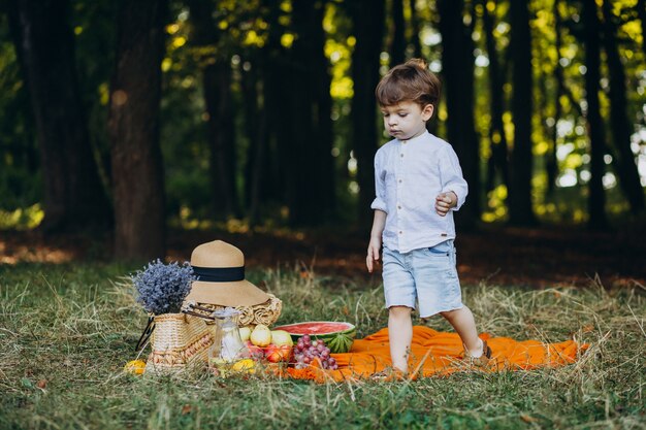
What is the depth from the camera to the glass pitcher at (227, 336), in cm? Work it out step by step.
Opposite edges: (228, 307), (228, 372)
Real size across the view ~ 38.0 cm
Size in the image = 372 - 307 = 65 px
Focal length ~ 810 px
Depth = focal length * real size / size in the image = 810 * 38.0 / 65 = 473.5 cm
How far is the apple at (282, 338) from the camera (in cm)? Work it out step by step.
Opposite edges: (271, 341), (292, 341)
Real size across the view ~ 14.0 cm
Size in the image = 292 - 271 = 21 px
Depth = focal length * real size / size in the image = 810 * 14.0 / 21 = 540.0 cm
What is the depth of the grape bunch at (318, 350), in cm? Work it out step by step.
Opposite edges: (293, 362), (336, 362)
Real size across the view ~ 26.0 cm
Size in the image = 336 - 293 = 43 px
Depth = focal length * real size / size in the image = 810 * 26.0 / 43 = 489.8 cm
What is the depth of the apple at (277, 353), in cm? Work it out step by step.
Opposite edges: (265, 353), (292, 353)
Real size across the view ~ 16.4 cm
Size in the image = 292 - 265 = 27 px
Depth = focal length * real size / size in the image = 810 * 16.4 / 27 = 492.0 cm
